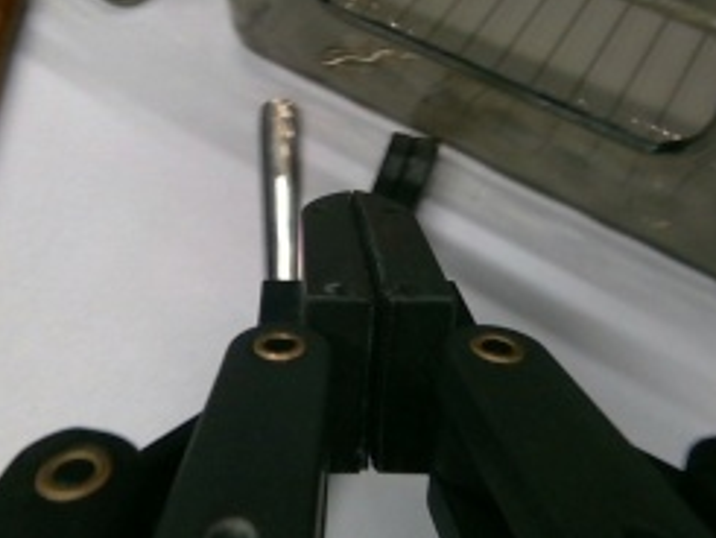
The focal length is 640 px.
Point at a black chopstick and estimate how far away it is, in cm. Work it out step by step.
Location: (407, 162)
Endpoints: (385, 160), (431, 177)
Apparent size = sqrt((431 - 385)^2 + (177 - 160)^2) = 49 px
Real size: about 1.2 cm
Distance from the camera = focal length * real size / apparent size = 640 * 1.2 / 49 = 15.7 cm
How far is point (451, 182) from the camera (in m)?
0.157
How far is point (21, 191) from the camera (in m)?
0.171
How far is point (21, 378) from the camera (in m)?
0.144
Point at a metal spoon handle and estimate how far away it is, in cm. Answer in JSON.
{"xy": [279, 188], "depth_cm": 16.1}
